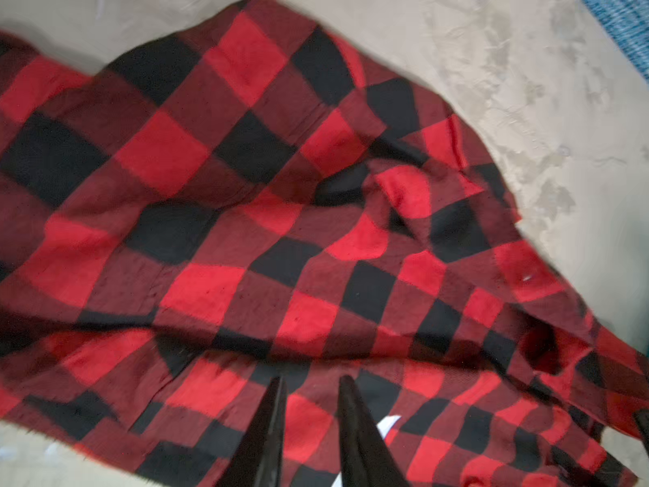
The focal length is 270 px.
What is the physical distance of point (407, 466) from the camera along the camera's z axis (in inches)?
9.75

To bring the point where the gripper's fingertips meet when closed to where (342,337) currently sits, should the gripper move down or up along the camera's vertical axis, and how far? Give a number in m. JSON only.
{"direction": "down", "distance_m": 0.020}

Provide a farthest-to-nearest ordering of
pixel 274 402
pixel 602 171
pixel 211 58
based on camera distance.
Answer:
pixel 602 171, pixel 211 58, pixel 274 402

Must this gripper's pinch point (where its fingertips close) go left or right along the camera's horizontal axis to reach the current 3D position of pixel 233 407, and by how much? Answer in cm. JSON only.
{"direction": "left", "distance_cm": 5.5}

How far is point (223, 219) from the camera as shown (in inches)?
6.04

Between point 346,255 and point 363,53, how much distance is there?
14.7cm

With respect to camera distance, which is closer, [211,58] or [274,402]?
[274,402]

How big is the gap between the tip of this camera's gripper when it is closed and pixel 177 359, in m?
0.11

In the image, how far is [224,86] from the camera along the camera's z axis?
16.7 centimetres

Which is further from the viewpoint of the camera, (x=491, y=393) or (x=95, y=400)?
(x=491, y=393)

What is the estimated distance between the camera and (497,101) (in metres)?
0.26

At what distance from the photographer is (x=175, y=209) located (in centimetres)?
15.0

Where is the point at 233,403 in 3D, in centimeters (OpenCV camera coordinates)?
(-6.0, 9.8, 17.8)

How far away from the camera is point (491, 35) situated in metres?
0.25

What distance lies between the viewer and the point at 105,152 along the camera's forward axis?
0.480 feet

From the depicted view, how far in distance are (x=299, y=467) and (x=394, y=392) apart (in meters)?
0.08

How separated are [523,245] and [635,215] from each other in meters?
0.30

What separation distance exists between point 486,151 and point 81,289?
0.29 m

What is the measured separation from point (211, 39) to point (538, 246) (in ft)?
1.15

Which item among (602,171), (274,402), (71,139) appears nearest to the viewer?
(274,402)

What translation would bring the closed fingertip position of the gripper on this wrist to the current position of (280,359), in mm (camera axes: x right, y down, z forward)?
(-26, 27, 96)

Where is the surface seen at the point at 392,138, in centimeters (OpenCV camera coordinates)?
(5.2, -7.6, 21.0)

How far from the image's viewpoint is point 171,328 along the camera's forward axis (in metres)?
0.17

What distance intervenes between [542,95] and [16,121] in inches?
16.56

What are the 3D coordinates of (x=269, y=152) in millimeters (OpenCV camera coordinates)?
(-39, -59, 184)

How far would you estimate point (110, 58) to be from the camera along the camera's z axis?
152mm

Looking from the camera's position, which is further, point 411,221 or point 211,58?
point 411,221
